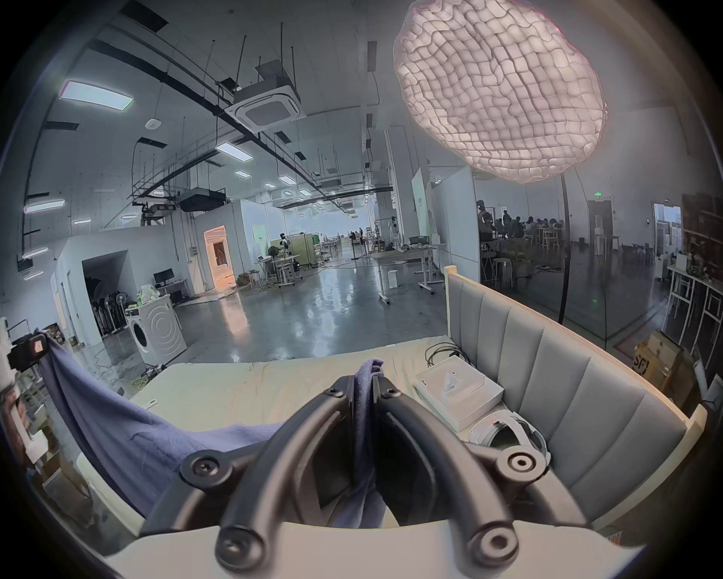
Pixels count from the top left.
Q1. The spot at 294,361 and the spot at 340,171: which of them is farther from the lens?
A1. The spot at 340,171

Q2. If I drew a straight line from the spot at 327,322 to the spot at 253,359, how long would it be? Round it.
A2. 4 ft

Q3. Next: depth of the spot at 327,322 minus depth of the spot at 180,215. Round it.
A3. -8 ft

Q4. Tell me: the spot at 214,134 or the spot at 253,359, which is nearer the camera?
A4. The spot at 253,359

